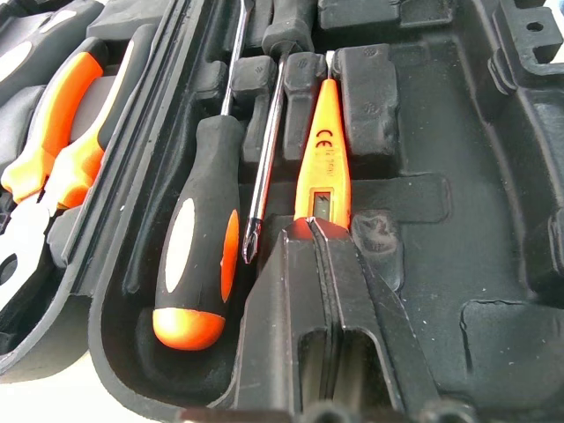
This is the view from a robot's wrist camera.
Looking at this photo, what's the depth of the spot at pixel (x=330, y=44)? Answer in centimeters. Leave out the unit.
16.2
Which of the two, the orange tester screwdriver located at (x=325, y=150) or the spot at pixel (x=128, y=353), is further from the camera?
orange tester screwdriver located at (x=325, y=150)
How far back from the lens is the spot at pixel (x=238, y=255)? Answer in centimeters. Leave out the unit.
11.5
